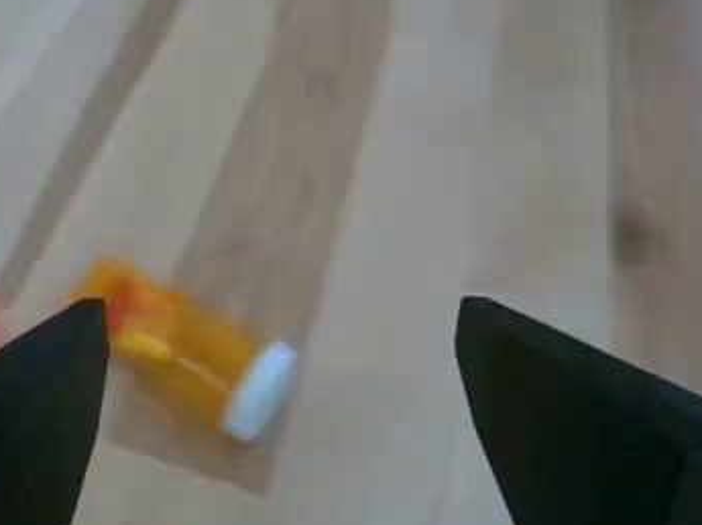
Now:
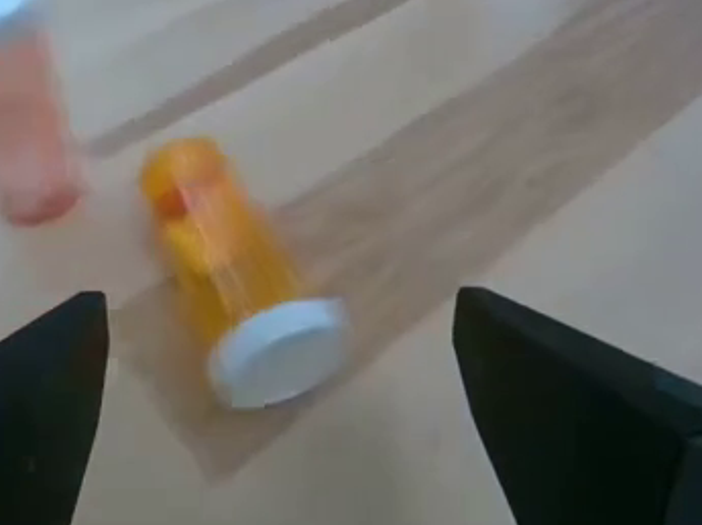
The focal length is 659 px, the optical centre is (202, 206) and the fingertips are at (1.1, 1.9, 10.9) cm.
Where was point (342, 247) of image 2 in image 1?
[236, 282]
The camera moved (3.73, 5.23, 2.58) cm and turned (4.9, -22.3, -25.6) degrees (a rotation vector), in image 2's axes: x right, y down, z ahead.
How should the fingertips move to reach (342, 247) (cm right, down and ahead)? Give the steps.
Same point in image 1: (236, 282)
Lens distortion: small
Corrected for the turn = (236, 282) rotated by (-4.9, 22.3, 25.6) degrees = (450, 417)
Parallax in y = 417 - 247 = 170 px
Pixels from centre = 417 - 206 = 211 px
Depth = (focal length · move down - pixels from centre · move ahead) / parallax = (659 · 5.23 - 211 · 2.58) / 170 = (3446.57 - 544.38) / 170 = 2902.19 / 170 = 17.1 cm
Right of the camera = (x - centre x) · depth / focal length = (342 - 202) · 17.1 / 659 = 3.6 cm
Down from the camera = (y - centre y) · depth / focal length = (247 - 206) · 17.1 / 659 = 1.1 cm
Offset = (right, down, depth) - fingertips = (3.6, 1.1, 17.1) - (1.1, 1.9, 10.9) = (2.5, -0.8, 6.2) cm
Between the fingers? no
